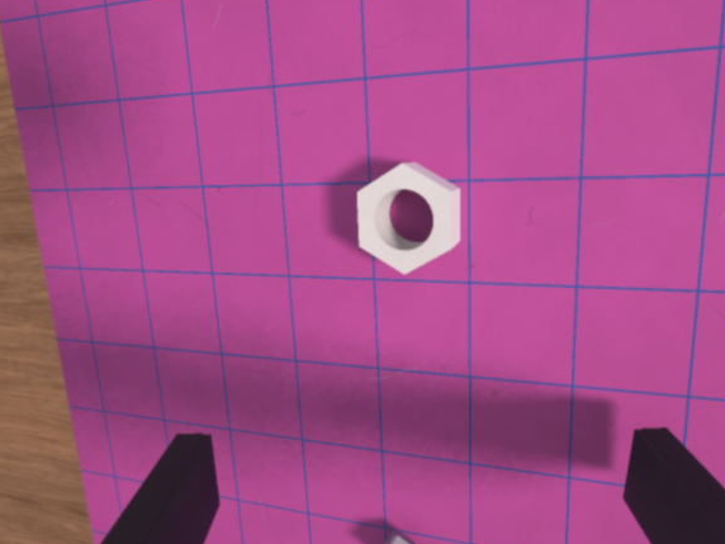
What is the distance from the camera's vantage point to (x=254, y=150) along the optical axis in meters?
0.159

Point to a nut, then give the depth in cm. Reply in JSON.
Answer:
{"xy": [382, 227], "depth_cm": 14.1}

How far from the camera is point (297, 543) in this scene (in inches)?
7.43

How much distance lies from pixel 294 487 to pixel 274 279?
77 millimetres

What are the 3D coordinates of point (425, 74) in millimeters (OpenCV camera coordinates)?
(17, -54, 136)

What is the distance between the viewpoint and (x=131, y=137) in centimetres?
17.4

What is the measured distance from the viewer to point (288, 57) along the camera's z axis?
14.8 cm

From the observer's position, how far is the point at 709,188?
0.386 feet

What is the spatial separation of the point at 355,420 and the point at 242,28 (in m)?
0.127

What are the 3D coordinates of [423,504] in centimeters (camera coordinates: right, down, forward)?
(2.1, 7.6, 16.6)

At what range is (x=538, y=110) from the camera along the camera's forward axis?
0.419ft

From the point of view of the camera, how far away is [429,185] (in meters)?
0.128

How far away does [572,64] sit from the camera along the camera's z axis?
0.402 ft
